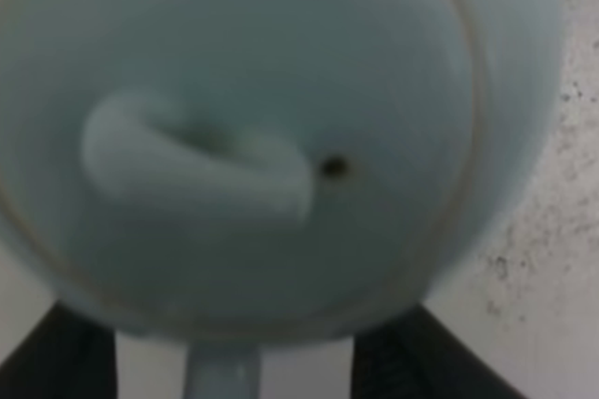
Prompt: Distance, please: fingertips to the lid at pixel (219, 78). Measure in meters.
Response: 0.059 m, roughly.

